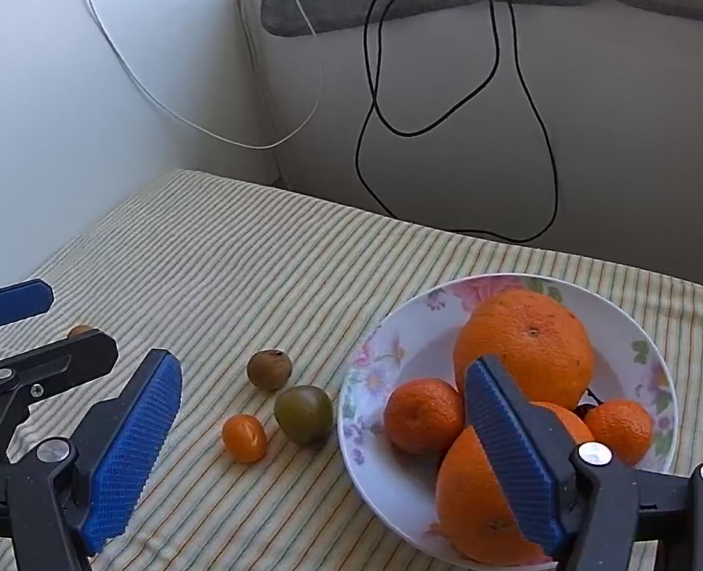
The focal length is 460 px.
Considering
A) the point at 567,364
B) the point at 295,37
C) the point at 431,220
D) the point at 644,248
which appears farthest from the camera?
the point at 431,220

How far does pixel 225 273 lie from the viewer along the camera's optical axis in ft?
1.22

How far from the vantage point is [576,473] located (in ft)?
0.24

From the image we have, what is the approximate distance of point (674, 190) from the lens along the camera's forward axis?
405 millimetres

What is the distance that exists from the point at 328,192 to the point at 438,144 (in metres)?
0.21

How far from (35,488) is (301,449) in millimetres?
196

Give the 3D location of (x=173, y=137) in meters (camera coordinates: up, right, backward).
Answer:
(0.186, -0.226, -0.533)

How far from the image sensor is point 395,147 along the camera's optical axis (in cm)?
56.8

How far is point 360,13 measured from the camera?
18.16 inches

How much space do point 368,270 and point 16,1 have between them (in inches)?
17.01

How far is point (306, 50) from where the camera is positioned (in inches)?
21.09

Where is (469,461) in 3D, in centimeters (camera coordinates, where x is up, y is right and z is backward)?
(-6.3, 4.2, -15.2)

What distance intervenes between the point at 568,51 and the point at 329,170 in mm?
379

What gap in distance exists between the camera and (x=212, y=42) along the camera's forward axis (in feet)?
1.74

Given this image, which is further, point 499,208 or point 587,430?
point 499,208

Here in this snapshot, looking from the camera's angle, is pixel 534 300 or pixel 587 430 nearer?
pixel 587 430

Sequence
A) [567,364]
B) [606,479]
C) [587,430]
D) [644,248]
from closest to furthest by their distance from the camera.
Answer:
[606,479]
[587,430]
[567,364]
[644,248]

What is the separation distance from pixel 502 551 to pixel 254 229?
33.8 centimetres

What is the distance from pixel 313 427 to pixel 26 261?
1.261ft

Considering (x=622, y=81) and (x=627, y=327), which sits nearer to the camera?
(x=627, y=327)

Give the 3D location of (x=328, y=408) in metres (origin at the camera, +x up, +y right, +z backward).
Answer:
(-0.066, -0.012, -0.242)

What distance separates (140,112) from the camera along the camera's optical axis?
47.8 cm

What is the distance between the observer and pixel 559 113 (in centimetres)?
42.8
